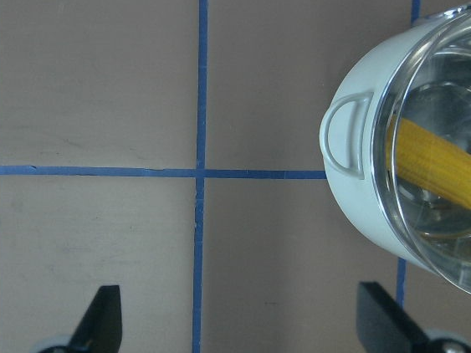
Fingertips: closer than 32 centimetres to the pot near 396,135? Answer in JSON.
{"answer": true}
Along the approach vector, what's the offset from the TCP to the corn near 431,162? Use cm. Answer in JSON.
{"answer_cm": 21.8}
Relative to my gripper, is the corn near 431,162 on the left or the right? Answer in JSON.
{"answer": "right"}
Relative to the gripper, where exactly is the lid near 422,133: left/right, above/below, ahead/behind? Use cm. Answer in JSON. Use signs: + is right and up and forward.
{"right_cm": 19.5, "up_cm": 5.4, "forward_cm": 21.6}
